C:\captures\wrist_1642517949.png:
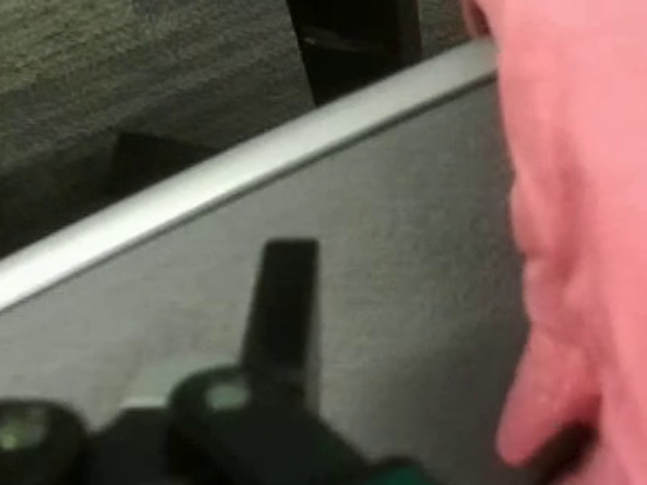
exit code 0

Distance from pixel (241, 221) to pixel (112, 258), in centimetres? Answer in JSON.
{"value_cm": 2.0}
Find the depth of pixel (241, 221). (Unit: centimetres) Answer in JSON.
{"value_cm": 19.0}
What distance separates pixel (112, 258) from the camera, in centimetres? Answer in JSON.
{"value_cm": 19.0}
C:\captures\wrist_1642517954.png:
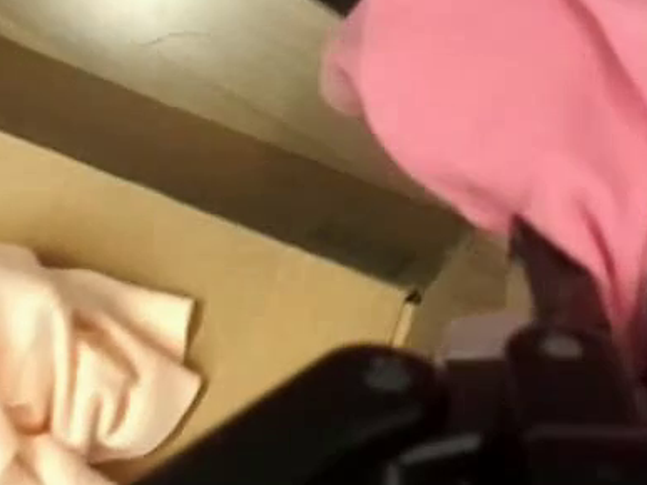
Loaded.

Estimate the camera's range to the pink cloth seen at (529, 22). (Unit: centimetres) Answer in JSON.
{"value_cm": 17.0}
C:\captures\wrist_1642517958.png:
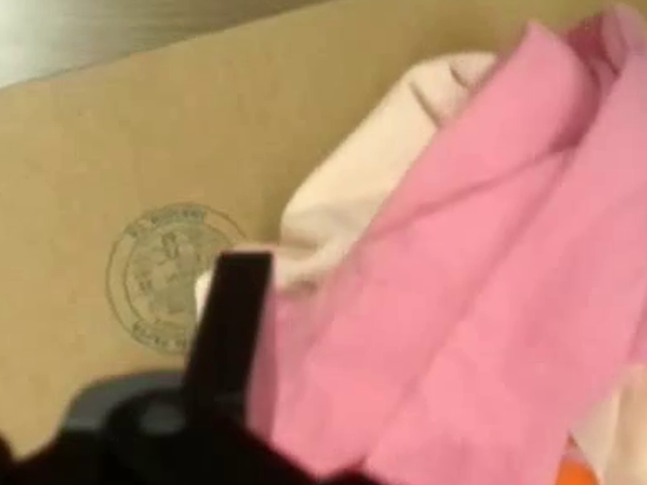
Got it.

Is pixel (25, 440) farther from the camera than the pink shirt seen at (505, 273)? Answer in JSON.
{"value": true}
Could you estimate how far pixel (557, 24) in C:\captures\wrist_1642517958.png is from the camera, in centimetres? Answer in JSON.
{"value_cm": 40.4}
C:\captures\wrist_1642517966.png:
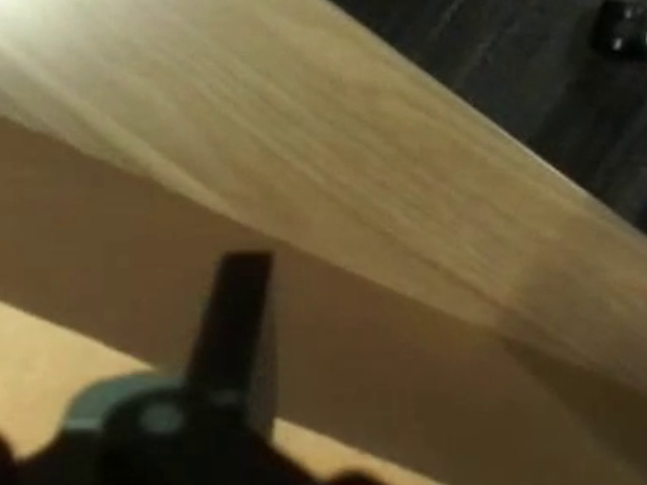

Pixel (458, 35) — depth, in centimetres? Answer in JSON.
{"value_cm": 130.0}
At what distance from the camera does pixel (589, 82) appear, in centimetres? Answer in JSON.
{"value_cm": 130.4}
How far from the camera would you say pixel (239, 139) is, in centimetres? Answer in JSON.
{"value_cm": 59.1}
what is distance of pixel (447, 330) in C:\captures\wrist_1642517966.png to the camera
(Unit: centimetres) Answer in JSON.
{"value_cm": 55.6}
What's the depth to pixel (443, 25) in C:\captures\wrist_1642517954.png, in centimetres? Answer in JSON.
{"value_cm": 17.4}
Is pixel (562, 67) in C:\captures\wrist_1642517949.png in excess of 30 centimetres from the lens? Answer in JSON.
{"value": false}
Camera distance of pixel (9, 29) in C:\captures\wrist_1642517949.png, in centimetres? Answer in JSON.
{"value_cm": 147.4}
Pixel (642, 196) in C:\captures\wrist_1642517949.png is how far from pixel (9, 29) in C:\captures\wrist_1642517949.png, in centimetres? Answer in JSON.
{"value_cm": 141.4}
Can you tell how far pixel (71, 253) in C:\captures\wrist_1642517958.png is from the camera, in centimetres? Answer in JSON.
{"value_cm": 41.6}
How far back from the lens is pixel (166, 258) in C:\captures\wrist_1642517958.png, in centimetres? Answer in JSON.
{"value_cm": 41.6}
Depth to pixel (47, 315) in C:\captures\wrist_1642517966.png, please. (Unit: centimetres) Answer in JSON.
{"value_cm": 34.1}
